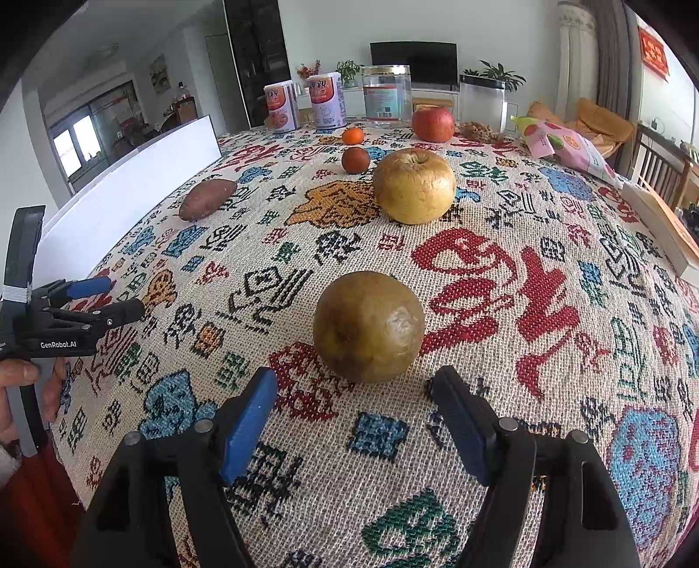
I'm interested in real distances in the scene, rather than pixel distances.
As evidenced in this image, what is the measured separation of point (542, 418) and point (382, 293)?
0.331ft

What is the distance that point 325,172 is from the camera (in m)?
0.296

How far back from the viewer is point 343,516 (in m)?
0.084

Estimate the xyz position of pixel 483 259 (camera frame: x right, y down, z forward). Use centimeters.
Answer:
(9.1, -2.9, 17.2)

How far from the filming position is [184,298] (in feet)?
0.589

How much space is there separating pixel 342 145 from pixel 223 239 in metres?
0.256

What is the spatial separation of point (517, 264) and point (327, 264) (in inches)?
5.40

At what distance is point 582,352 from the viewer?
113mm

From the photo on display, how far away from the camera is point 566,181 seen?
0.260 metres

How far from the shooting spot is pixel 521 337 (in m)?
0.129

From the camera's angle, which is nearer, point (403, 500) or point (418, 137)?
point (403, 500)

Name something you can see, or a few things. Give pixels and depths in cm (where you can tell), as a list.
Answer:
- round brown-green fruit (368,326): 9.8 cm
- tangerine (353,136): 35.2 cm
- yellow apple-like fruit (414,186): 16.9 cm
- snack bag (564,144)
- red apple (433,123): 32.0 cm
- book (664,227)

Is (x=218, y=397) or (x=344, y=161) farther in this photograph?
(x=344, y=161)

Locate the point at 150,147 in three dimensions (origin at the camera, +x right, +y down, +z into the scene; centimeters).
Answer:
(-32.9, -24.8, 28.9)

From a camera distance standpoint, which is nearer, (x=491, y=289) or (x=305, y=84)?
(x=491, y=289)

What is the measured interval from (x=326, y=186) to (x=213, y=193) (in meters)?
0.126

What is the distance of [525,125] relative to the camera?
12.39 inches

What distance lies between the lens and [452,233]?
194mm
